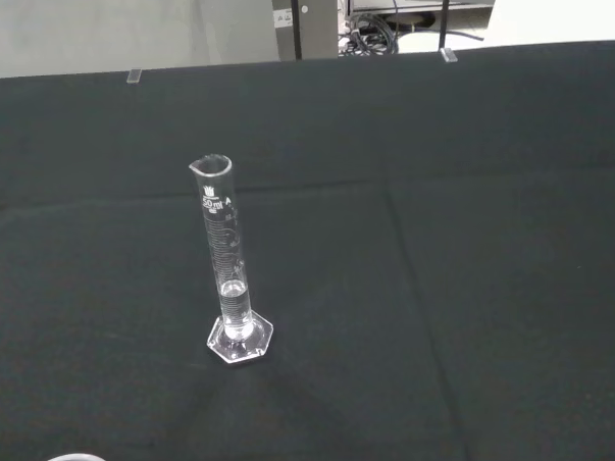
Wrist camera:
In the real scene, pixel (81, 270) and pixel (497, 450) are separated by 0.437 m, point to point.
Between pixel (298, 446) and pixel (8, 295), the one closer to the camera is pixel (298, 446).
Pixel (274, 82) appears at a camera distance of 0.954 m.
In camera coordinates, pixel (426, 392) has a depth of 0.531 m.
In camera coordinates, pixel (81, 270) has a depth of 0.654 m.
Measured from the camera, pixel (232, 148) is 0.821 m away.
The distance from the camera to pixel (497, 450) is 0.490 m.
